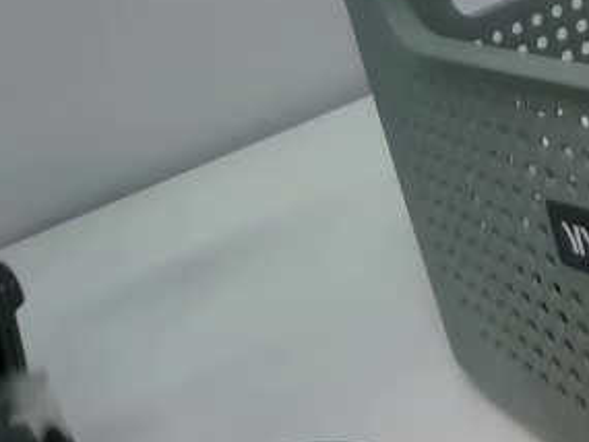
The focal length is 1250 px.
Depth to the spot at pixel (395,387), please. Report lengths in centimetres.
approximately 54.0 centimetres
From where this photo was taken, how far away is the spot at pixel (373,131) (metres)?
approximately 0.843 metres
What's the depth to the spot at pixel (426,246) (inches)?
approximately 19.4 inches
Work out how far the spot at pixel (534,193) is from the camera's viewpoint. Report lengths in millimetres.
approximately 392 millimetres
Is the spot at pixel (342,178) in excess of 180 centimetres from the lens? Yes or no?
no
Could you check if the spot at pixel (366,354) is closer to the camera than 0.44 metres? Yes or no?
no
